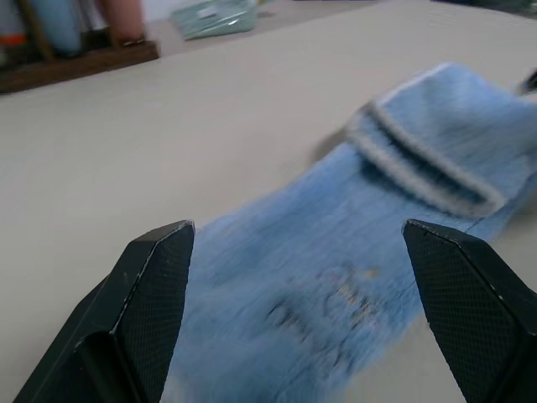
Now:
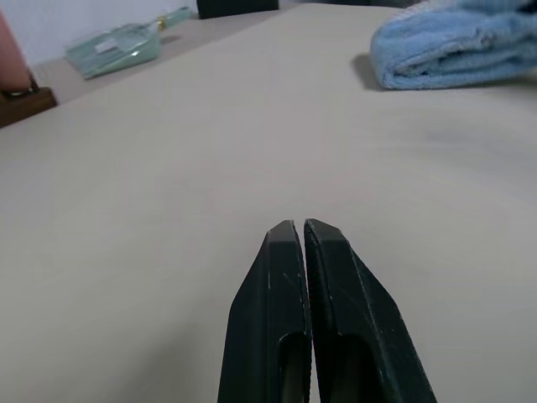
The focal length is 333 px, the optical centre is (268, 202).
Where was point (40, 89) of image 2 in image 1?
[146, 42]
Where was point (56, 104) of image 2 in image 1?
[158, 57]
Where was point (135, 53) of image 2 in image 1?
[233, 22]
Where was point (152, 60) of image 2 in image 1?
[247, 31]
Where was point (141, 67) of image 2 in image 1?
[236, 36]
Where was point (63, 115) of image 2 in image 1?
[163, 67]
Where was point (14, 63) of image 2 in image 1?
[133, 15]
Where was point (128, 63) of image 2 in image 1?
[225, 31]
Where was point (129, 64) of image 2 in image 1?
[226, 32]
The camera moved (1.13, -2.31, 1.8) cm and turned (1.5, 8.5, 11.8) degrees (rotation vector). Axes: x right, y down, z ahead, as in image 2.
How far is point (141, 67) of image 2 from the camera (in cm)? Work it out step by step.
Match in image 1: (236, 36)
Lens distortion: small
Corrected for the turn = (236, 36) rotated by (-1.5, -8.5, -11.8) degrees = (153, 57)
Disparity in x = 153 - 141 = 12 px
Pixels from centre = 153 - 268 = -115 px
Depth = (focal length × move right - pixels from centre × move ahead) / disparity = (333 × 1.13 - (-115) × 1.8) / 12 = (376.29 - (-207)) / 12 = 583.29 / 12 = 48.6 cm
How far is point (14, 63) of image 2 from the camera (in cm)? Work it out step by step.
Match in image 1: (133, 15)
Lens distortion: small
Corrected for the turn = (133, 15) rotated by (-1.5, -8.5, -11.8) degrees = (36, 50)
Disparity in x = 36 - 14 = 22 px
Pixels from centre = 36 - 268 = -232 px
Depth = (focal length × move right - pixels from centre × move ahead) / disparity = (333 × 1.13 - (-232) × 1.8) / 22 = (376.29 - (-417.6)) / 22 = 793.89 / 22 = 36.1 cm
